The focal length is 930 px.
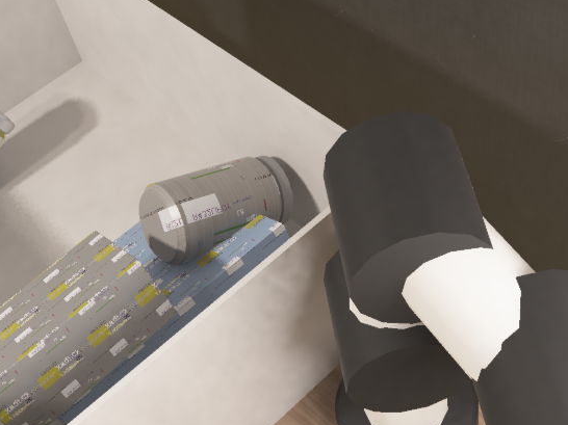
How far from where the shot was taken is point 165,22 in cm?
96.6

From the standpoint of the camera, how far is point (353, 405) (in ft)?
2.81

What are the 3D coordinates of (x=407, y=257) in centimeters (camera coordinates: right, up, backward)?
(7.8, -2.8, -58.6)

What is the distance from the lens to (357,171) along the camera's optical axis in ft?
2.04

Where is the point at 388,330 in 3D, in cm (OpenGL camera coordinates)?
(7.7, -8.7, -68.2)

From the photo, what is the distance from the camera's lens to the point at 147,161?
114.0 cm

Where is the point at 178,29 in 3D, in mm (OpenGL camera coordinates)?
(-107, 186, -952)

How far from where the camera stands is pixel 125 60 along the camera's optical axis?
1141 millimetres

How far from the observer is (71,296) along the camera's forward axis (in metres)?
0.79

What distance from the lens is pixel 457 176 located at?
0.62m

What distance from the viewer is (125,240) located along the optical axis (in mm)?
990

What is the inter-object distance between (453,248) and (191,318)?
332 mm

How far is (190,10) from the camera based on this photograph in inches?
67.28
